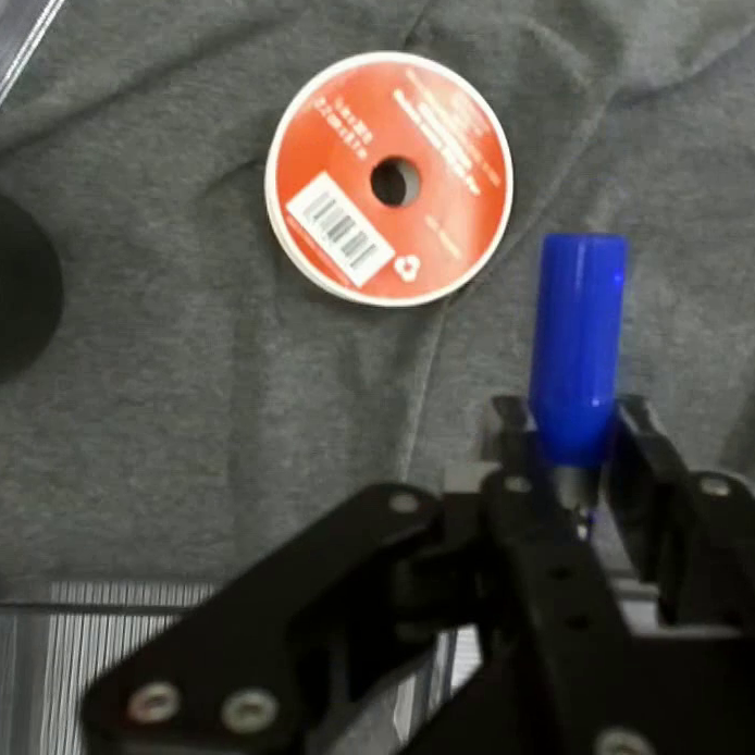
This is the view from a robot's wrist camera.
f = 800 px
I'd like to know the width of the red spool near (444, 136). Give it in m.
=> about 0.101 meters
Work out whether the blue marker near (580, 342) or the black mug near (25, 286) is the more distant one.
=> the black mug
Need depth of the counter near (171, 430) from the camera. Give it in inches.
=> about 13.1 inches
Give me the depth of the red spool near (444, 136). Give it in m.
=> about 0.324 meters
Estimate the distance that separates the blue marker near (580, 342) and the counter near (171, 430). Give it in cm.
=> about 22.3 centimeters
